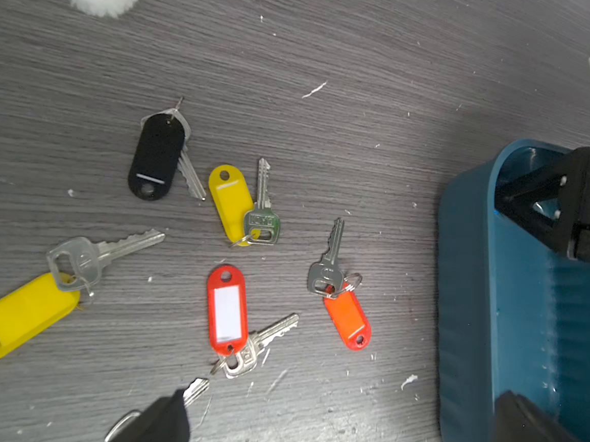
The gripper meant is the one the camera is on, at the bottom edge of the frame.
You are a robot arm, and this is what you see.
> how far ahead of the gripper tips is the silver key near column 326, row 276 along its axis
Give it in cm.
The remaining forward travel before the fingers are even with the silver key near column 326, row 276 is 13.4 centimetres.
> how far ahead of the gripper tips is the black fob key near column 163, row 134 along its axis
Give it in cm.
The remaining forward travel before the fingers are even with the black fob key near column 163, row 134 is 13.7 centimetres.
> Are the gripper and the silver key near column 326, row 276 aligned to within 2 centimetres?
no
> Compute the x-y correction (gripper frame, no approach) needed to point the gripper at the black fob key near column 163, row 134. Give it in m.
The sideways and vertical offset from the gripper's axis to the black fob key near column 163, row 134 is 0.098 metres left and 0.043 metres up.
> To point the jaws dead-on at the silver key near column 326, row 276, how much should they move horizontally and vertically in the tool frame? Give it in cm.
In the gripper's own frame, pointing the fingers straight at the silver key near column 326, row 276 calls for a shift of 0.3 centimetres left and 4.8 centimetres down.
